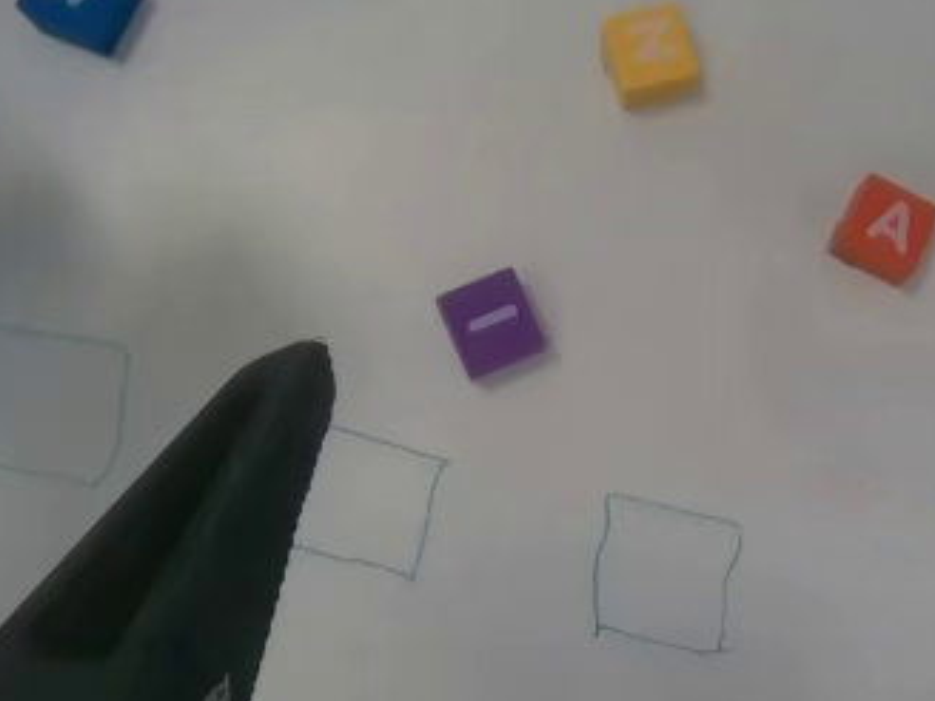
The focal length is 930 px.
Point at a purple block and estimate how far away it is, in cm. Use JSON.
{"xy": [488, 320], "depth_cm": 32.2}
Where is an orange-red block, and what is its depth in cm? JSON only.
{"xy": [882, 237], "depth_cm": 33.8}
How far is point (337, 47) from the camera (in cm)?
34.6
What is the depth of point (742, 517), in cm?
33.6
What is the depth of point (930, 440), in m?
0.346
